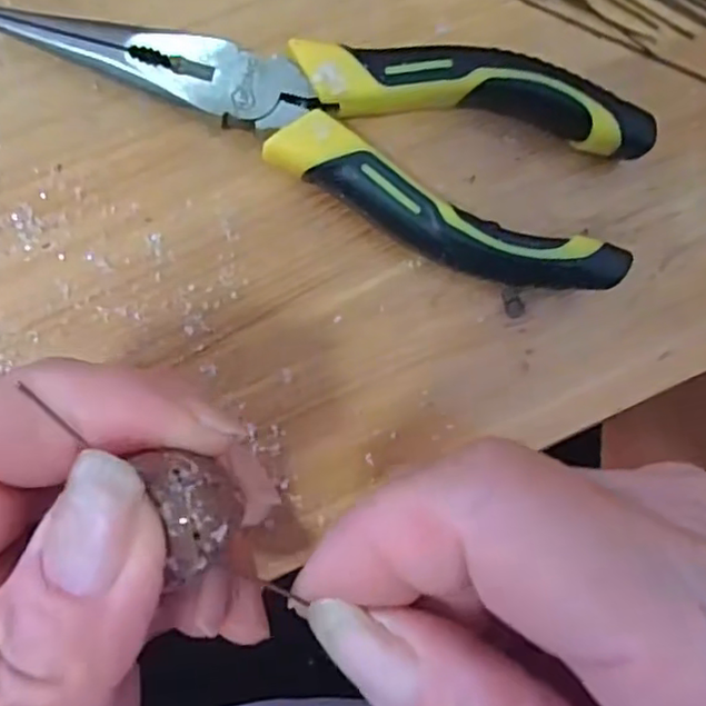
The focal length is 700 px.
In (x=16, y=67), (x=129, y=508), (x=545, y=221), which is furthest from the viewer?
(x=545, y=221)

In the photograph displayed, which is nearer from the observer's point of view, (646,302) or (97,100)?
(97,100)

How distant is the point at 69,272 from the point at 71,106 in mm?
40

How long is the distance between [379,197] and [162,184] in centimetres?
5.4

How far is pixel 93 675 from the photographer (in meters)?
0.096

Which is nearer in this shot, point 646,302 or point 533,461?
point 533,461

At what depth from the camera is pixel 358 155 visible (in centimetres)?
16.8

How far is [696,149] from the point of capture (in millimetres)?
205

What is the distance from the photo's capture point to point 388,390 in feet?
0.609

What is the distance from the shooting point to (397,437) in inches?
7.33

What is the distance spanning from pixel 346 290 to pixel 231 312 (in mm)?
30

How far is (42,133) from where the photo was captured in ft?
0.553

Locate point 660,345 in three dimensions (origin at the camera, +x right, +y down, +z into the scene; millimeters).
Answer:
(88, -2, 201)

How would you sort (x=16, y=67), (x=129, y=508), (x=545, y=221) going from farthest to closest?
(x=545, y=221), (x=16, y=67), (x=129, y=508)

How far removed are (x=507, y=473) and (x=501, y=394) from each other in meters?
0.093

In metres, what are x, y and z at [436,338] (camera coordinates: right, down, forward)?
(0.022, -0.004, 0.189)

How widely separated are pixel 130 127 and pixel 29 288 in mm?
47

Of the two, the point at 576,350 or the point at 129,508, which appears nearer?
the point at 129,508

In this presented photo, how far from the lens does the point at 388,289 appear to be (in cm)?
18.5

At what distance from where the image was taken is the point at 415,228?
173 mm

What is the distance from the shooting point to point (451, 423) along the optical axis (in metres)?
0.190

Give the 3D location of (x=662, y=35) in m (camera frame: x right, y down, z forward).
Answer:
(0.088, -0.090, 0.202)

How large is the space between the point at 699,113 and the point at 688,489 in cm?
14.1
